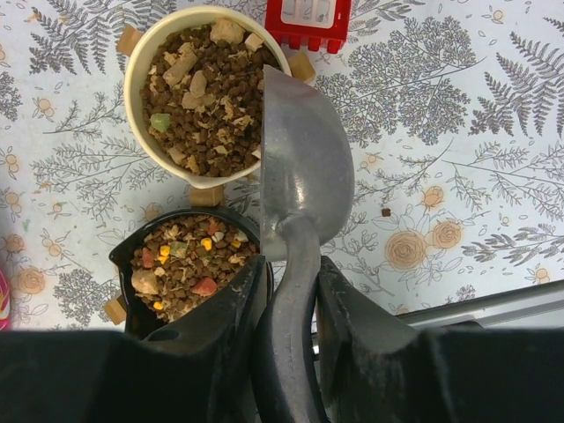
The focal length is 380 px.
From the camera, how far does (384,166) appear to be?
345 millimetres

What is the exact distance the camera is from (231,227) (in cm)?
31.5

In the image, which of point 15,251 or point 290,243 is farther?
point 15,251

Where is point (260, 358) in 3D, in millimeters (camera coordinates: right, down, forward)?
(-5, 37, 96)

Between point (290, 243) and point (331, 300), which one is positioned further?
point (290, 243)

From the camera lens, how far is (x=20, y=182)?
1.176 feet

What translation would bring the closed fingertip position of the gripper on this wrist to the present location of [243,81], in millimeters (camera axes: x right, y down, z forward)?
(-31, -115, 132)

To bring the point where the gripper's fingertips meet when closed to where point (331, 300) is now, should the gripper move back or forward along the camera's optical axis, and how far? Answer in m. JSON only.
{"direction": "back", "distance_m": 0.052}

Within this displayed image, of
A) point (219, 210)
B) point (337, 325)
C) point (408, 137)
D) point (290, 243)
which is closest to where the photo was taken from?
point (337, 325)

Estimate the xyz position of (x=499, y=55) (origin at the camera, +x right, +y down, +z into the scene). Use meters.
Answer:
(0.188, -0.134, 0.323)

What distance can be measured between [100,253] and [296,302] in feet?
1.041

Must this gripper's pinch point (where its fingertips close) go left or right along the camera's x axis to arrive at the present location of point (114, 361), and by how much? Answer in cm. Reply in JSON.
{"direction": "left", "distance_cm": 1.8}

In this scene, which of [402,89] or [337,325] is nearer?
[337,325]

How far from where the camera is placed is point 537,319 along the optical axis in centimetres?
37.0

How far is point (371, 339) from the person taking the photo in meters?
0.067

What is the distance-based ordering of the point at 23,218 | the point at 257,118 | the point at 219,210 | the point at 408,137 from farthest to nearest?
the point at 23,218, the point at 408,137, the point at 219,210, the point at 257,118

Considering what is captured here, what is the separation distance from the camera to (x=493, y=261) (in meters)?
0.360

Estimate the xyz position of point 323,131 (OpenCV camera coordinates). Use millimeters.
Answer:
(17, -33, 157)

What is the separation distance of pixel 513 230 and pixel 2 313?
1.581 ft

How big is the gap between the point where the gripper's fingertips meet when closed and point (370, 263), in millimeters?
232

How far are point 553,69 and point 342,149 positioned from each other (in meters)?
0.286

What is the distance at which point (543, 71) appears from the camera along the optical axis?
324 mm

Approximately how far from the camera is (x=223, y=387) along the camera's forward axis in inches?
2.59

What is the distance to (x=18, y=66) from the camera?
33.8 cm

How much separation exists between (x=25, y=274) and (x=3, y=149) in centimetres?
12.1

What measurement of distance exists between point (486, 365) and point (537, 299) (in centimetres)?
41.5

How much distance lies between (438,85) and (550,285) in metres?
0.226
